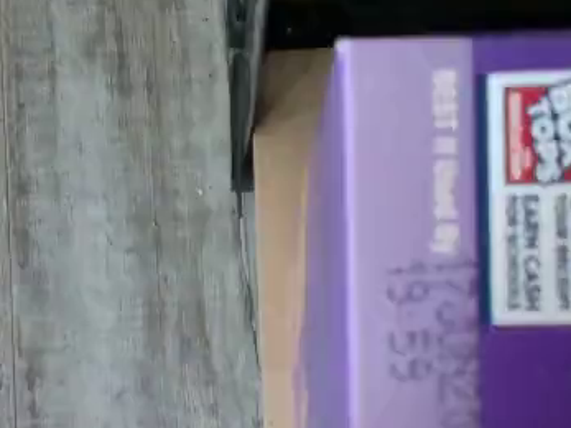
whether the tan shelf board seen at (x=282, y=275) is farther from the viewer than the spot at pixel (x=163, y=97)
No.
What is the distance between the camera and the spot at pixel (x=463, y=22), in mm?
Close to 279 millimetres.
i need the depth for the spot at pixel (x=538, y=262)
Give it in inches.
That's 3.9 inches.
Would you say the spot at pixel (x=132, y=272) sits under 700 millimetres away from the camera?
Yes.
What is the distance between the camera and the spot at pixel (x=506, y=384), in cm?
About 9.6 centimetres.
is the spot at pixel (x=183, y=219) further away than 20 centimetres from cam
Yes.
